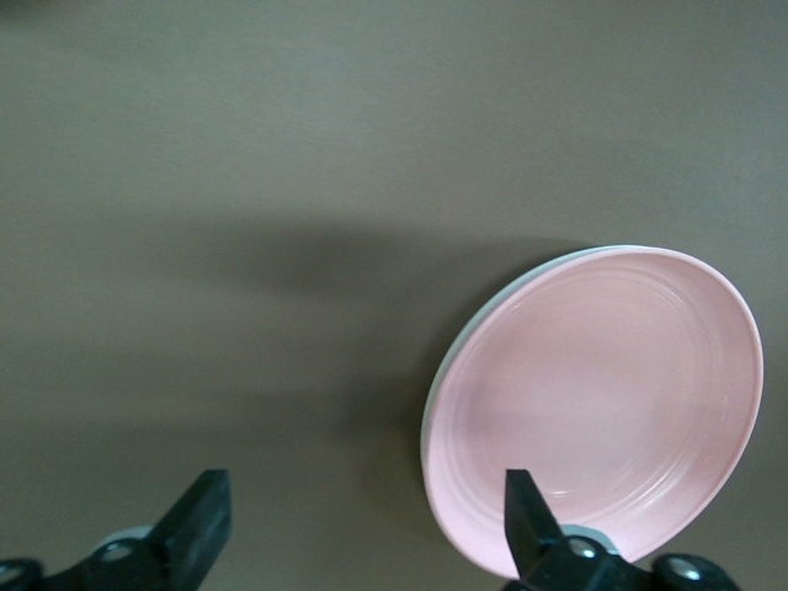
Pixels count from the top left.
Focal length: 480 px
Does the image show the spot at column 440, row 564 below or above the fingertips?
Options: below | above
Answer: below
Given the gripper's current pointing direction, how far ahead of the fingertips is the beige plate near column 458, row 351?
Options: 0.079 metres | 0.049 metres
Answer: 0.079 metres
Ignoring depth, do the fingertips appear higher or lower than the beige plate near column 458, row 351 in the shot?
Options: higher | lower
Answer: lower
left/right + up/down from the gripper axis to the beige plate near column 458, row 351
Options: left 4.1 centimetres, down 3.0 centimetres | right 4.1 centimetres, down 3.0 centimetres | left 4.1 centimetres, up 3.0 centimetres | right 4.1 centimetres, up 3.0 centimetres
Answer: right 4.1 centimetres, up 3.0 centimetres
